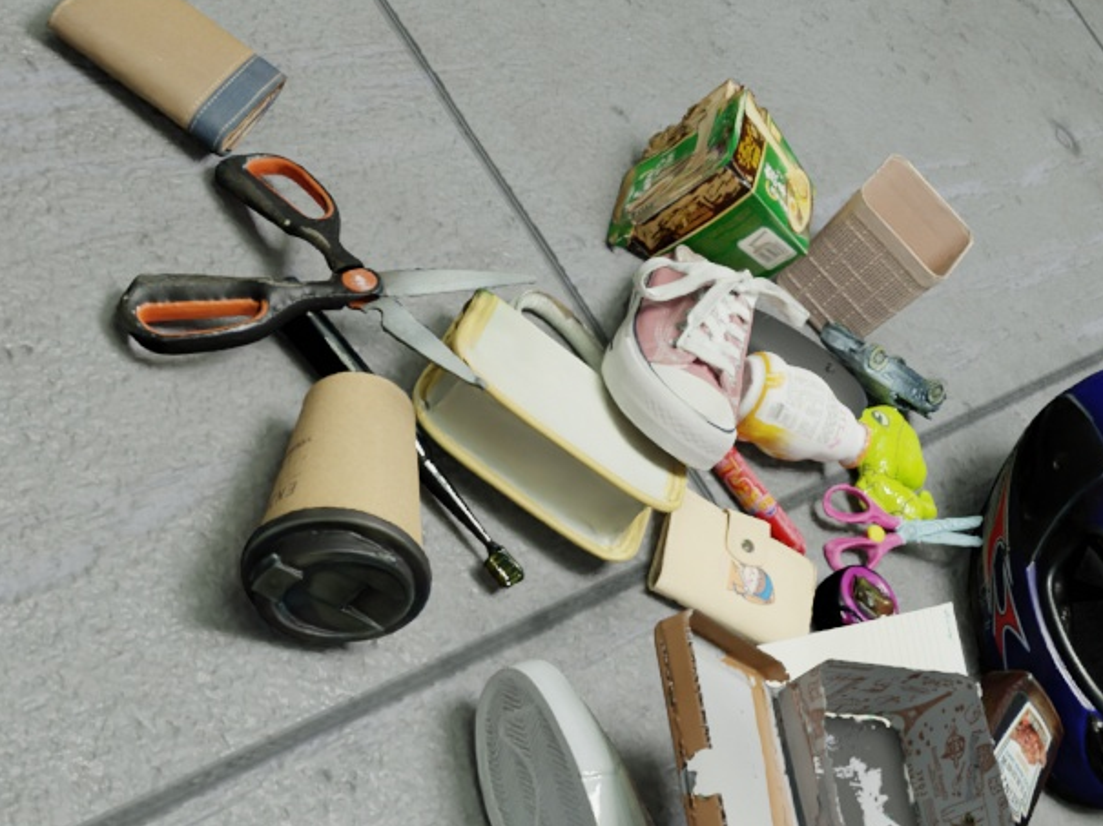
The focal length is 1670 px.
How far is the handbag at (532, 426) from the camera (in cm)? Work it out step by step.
Edges: (446, 331), (671, 511)
True size across the line of sight ≈ 17.6 cm
Size in pixels = √((671 − 446)² + (511 − 331)²) = 288 px
Distance = focal length × true size ÷ size in pixels = 1670 × 17.6 ÷ 288 = 102.1 cm
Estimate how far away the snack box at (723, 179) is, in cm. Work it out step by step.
Edges: (615, 199), (814, 199)
True size across the line of sight ≈ 14.1 cm
Size in pixels = 814 − 615 = 199 px
Distance = focal length × true size ÷ size in pixels = 1670 × 14.1 ÷ 199 = 118.3 cm
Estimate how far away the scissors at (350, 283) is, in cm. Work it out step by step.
Edges: (118, 330), (470, 364)
True size across the line of sight ≈ 19.3 cm
Size in pixels = √((470 − 118)² + (364 − 330)²) = 354 px
Distance = focal length × true size ÷ size in pixels = 1670 × 19.3 ÷ 354 = 91.0 cm
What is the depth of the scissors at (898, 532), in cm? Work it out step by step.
Edges: (830, 525), (981, 517)
True size across the line of sight ≈ 10.6 cm
Size in pixels = √((981 − 830)² + (525 − 517)²) = 151 px
Distance = focal length × true size ÷ size in pixels = 1670 × 10.6 ÷ 151 = 117.2 cm
